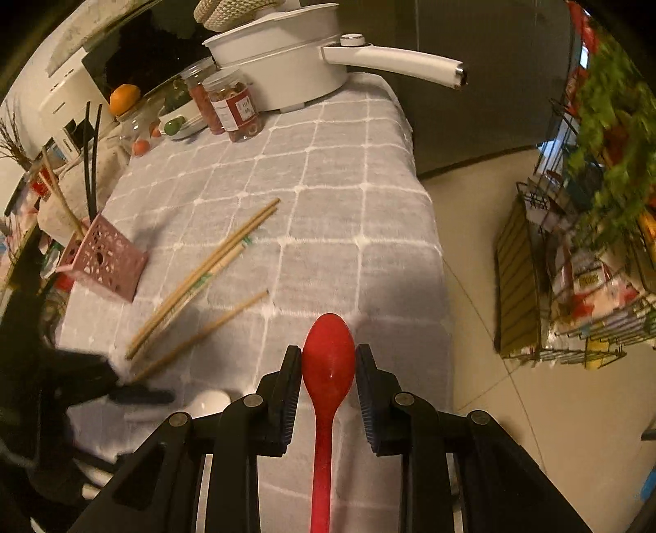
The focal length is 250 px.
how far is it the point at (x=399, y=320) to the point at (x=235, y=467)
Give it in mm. 155
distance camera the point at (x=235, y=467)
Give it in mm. 48
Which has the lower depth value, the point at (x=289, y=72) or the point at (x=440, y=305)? point at (x=440, y=305)
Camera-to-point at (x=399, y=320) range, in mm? 181
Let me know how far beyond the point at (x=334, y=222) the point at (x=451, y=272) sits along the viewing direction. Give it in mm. 287
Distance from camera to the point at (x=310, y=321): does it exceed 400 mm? No.
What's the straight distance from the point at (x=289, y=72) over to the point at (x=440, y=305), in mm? 373
